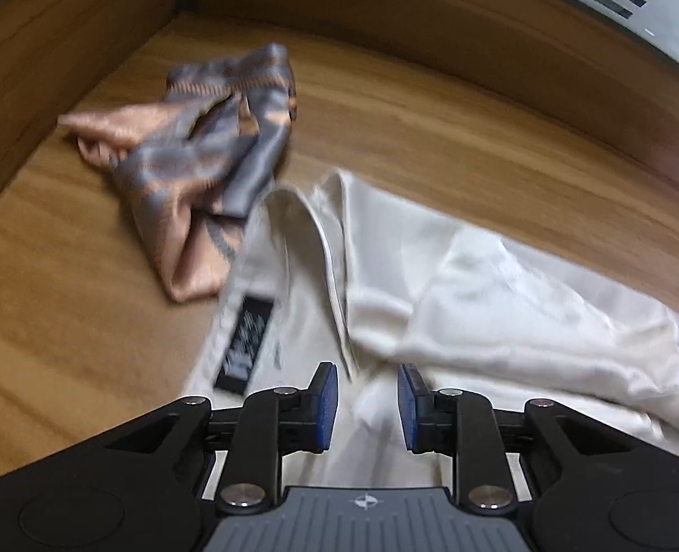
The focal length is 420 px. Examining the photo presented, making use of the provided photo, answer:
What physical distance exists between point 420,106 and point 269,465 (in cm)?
34.1

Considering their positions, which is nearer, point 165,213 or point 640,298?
point 165,213

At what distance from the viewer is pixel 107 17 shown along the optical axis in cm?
26.7

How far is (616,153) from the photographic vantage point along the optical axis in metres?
0.37

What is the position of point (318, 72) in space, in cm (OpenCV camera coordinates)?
(-2.2, -18.3, 35.1)

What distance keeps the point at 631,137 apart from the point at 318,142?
0.35m

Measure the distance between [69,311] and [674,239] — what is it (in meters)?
0.51

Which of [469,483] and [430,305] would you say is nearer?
[469,483]

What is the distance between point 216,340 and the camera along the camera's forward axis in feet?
0.68

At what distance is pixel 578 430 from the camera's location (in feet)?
0.25

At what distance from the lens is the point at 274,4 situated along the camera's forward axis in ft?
1.21

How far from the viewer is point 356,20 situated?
14.43 inches

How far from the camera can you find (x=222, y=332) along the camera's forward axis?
210mm

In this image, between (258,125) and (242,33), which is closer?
(258,125)

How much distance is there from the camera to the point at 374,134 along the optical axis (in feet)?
1.03

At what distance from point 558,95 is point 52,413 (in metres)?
0.50

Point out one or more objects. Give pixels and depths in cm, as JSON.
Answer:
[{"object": "crumpled grey-and-peach patterned scarf", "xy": [198, 157], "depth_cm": 21.9}]

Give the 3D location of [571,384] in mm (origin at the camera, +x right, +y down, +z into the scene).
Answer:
(141, 67, 224)
